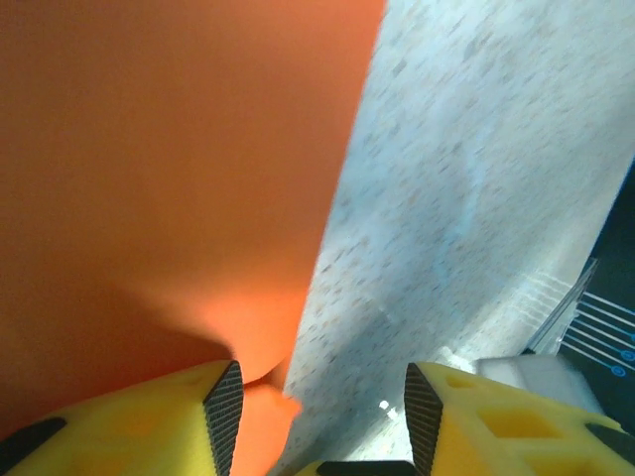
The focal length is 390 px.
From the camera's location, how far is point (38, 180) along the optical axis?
56mm

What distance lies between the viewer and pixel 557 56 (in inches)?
6.51

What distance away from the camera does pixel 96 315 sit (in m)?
0.070

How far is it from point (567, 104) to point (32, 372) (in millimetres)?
243

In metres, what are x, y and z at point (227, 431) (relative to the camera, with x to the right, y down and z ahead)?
(-0.019, 0.042, 0.083)

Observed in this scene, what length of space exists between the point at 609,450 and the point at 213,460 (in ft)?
0.214

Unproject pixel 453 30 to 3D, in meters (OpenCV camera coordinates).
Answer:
(0.039, -0.059, 0.109)

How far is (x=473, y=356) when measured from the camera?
0.283 m

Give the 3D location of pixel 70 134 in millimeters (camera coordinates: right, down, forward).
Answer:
(-36, -15, 56)

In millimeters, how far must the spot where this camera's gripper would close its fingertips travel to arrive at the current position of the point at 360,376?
73

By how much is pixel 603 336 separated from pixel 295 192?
671 millimetres

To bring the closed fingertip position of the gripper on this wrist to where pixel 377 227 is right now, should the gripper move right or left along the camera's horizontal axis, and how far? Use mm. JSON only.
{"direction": "right", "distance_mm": 18}

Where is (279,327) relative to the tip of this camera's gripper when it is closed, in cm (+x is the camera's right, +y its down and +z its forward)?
(-1.2, -0.9, 1.5)

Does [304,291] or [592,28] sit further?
[592,28]

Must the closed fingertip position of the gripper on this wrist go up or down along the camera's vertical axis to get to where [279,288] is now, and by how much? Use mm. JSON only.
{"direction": "up", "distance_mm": 21}

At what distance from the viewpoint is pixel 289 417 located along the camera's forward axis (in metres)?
0.133

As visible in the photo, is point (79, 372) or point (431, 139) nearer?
point (79, 372)

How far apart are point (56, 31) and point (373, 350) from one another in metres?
0.144

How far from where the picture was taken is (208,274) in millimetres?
84

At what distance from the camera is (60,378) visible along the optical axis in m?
0.070

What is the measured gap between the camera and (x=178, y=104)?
65 mm

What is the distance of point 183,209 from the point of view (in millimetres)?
74

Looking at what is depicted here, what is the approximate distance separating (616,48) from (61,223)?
0.284 meters

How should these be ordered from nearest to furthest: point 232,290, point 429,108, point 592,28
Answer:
point 232,290, point 429,108, point 592,28

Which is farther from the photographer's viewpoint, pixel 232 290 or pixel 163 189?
pixel 232 290

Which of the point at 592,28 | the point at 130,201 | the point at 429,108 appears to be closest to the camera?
the point at 130,201

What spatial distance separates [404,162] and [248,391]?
8.2 cm
